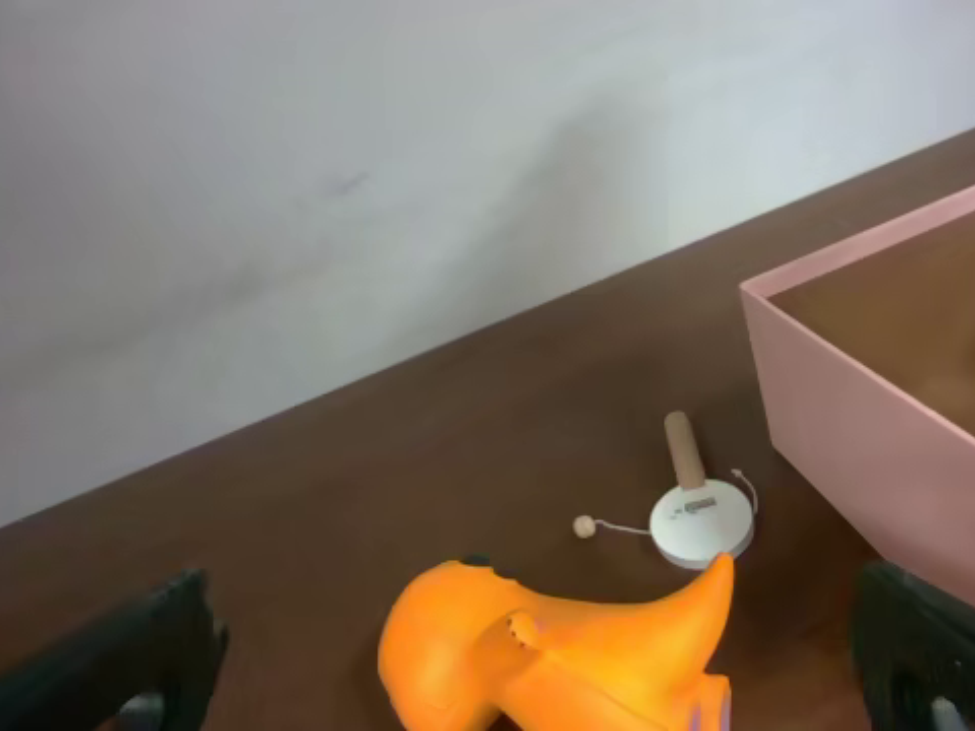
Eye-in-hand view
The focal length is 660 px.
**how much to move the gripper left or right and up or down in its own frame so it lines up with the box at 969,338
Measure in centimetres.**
The sideways and vertical offset from the gripper's axis to the box at 969,338 is 23.2 centimetres to the right and 7.0 centimetres down.

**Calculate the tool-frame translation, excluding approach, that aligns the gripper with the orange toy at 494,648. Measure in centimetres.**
The gripper should go 1.6 centimetres to the left and 12.2 centimetres down.

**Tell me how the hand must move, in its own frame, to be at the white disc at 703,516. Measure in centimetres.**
Using the gripper's own axes, the move from the fingertips to the white disc at 703,516 is 8.0 centimetres to the right, 13.6 centimetres down and 18.7 centimetres forward.

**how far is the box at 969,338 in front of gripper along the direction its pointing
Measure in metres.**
That'd be 0.255 metres.

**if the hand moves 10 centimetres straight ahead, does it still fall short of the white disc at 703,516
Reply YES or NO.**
YES

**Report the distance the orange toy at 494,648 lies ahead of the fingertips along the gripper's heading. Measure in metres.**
0.096 metres in the pointing direction.

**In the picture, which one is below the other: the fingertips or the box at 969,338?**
In the picture, the fingertips are below the box at 969,338.

